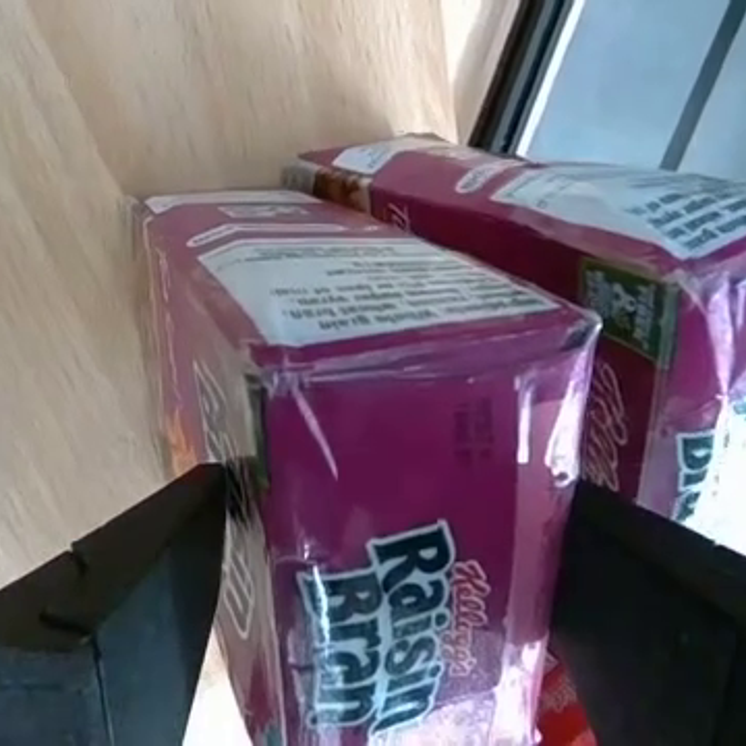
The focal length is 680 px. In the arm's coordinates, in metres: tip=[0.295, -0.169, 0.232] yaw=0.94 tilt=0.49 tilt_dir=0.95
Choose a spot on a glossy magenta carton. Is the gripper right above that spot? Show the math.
Glossy magenta carton: pixel (365, 423)
Spot straight below the gripper: (385, 486)
Error right in the image ≈ -0.018 m
Error up in the image ≈ 0.025 m
Image right, in the arm's axes = (cos(yaw), sin(yaw)) = (cos(0.94), sin(0.94)) = (0.590, 0.808)
Image up, in the arm's axes = (-sin(yaw), cos(yaw)) = (-0.808, 0.590)
Move = error right × image right + error up × image up = -0.018 × (0.590, 0.808) + 0.025 × (-0.808, 0.590) = (-0.031, 0.000) m
Goal = tip + move = (0.295, -0.169) + (-0.031, 0.000) = (0.264, -0.169) m
Length of the move = √((-0.031)² + 0.000²) = 0.031 m
Lined up (within 0.02 m)? 0.031 ≥ 0.02, so no
